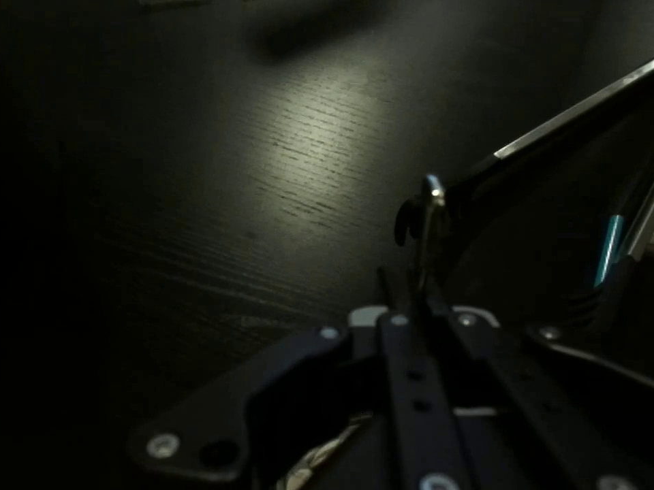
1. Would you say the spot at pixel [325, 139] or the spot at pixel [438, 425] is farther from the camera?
spot at pixel [325, 139]
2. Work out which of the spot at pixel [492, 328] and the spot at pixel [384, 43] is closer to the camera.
spot at pixel [492, 328]
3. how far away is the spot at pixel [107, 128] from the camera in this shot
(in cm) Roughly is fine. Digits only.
37
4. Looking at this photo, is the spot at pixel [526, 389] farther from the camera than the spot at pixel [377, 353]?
No
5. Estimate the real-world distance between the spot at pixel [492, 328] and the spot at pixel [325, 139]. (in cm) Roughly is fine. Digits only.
25
